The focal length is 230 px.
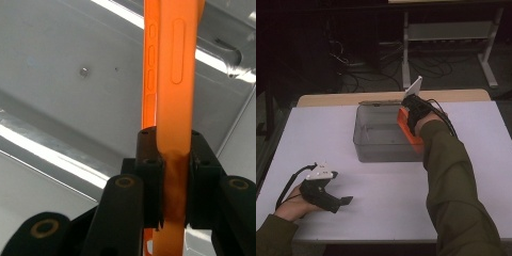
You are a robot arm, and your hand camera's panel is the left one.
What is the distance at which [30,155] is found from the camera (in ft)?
0.59

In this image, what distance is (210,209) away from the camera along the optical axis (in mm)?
74

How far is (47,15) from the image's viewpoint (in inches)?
6.54

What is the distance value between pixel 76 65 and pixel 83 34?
0.87 inches

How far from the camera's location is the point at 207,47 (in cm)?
15.6

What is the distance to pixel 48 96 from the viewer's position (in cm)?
17.2

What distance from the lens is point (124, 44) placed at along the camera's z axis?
0.532 feet

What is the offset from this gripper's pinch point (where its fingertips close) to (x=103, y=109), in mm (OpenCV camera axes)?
(-34, -22, 57)

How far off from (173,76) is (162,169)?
0.03 metres

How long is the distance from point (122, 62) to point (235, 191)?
12.3cm

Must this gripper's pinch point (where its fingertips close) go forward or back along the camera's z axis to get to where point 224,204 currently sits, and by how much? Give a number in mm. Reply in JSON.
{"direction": "back", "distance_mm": 49}

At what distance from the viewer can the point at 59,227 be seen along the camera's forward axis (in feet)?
0.19

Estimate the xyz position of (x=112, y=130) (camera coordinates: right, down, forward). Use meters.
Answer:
(-0.011, 0.002, 0.170)

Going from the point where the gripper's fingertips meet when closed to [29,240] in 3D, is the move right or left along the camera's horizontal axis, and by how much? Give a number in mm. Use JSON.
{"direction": "left", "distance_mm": 39}

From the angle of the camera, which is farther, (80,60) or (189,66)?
(80,60)

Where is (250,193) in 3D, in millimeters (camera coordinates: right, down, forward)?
(35, 19, 63)

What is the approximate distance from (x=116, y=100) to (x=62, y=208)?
0.09 metres

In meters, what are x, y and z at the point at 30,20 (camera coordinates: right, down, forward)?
(-0.069, -0.076, 0.168)

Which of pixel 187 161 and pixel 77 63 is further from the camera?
pixel 77 63

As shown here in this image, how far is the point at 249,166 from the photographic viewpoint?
0.531 feet

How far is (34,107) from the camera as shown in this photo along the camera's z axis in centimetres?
17.4

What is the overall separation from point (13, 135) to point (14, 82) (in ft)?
0.13

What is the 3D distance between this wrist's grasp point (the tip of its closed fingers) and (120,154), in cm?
6.4

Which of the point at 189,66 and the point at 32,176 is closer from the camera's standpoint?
the point at 189,66

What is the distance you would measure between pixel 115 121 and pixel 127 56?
0.05 metres
